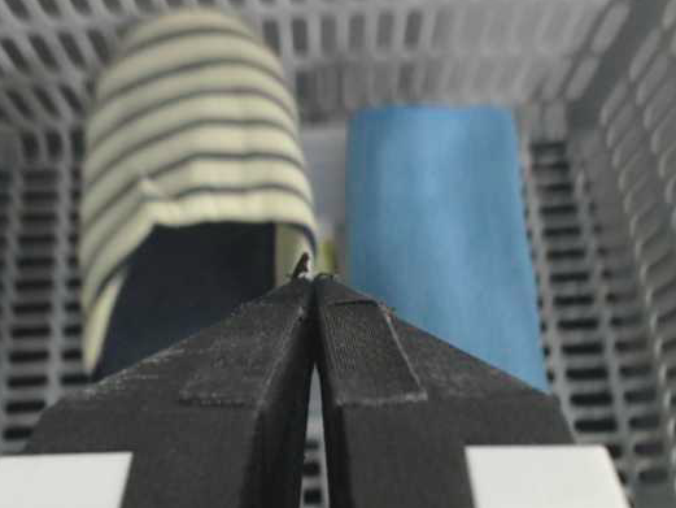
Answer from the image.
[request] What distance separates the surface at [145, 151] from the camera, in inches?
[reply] Somewhere near 15.1 inches.
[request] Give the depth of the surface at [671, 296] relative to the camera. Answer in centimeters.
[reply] Close to 43.3 centimeters.
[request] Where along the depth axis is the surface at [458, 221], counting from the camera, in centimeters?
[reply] Roughly 38.4 centimeters.
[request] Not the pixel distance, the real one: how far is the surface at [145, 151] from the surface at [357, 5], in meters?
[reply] About 0.147 meters apart.
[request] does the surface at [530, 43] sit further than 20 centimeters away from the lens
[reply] Yes
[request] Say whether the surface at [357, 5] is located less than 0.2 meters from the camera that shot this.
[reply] No
